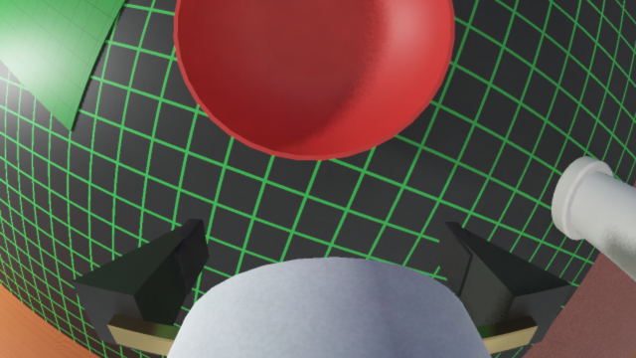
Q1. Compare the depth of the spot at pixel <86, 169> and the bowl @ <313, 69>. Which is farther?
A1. It would be the spot at pixel <86, 169>.

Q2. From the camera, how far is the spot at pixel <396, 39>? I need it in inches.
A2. About 7.8 inches.

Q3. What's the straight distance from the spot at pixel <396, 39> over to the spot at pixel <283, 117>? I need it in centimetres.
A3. About 10.0 centimetres, straight-line.

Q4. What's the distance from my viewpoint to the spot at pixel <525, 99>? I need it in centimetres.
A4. Roughly 21.9 centimetres from the viewpoint.

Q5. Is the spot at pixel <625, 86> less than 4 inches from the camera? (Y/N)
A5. N

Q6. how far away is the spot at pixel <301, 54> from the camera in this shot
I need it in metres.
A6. 0.214 metres or so.

